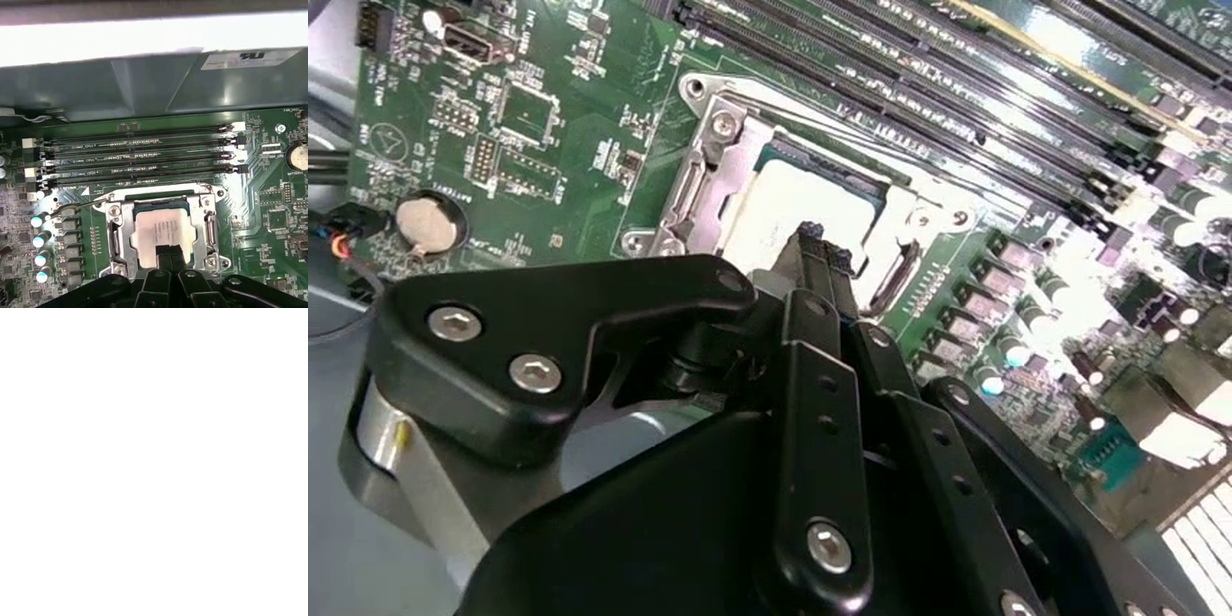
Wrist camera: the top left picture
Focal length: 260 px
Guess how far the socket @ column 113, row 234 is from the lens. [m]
0.190
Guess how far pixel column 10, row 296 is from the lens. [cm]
18.4
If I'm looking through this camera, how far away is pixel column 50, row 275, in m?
0.190
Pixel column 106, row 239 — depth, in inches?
7.6
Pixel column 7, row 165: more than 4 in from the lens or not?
yes
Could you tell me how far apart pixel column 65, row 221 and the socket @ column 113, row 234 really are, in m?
0.037
